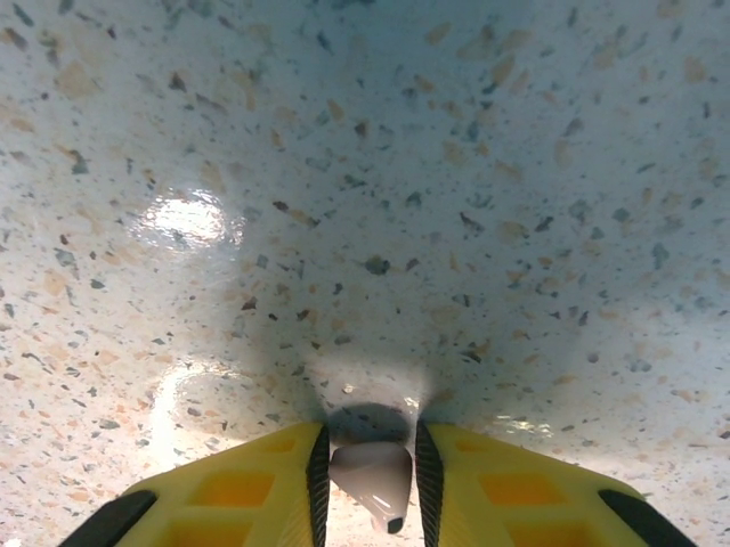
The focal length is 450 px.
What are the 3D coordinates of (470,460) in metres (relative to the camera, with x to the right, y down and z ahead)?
(0.017, 0.029, 0.071)

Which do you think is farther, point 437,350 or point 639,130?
point 437,350

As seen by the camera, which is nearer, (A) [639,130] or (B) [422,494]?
(A) [639,130]

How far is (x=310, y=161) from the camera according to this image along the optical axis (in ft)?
0.20

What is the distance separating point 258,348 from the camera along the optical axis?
3.16 inches

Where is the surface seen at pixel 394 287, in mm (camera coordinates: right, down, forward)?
(4, 2, 72)

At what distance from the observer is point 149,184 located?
0.07m

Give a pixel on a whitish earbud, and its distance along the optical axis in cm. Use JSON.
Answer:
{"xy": [371, 479], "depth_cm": 8.4}

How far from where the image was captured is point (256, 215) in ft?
0.22

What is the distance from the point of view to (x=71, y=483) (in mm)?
108

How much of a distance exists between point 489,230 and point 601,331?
0.091 feet

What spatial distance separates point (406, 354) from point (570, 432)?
3.8 centimetres

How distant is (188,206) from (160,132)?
11 mm

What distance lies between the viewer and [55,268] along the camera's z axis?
0.241 ft

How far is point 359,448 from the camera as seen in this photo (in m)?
0.09

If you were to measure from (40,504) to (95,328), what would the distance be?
0.07 metres

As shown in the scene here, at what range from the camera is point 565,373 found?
3.13 inches
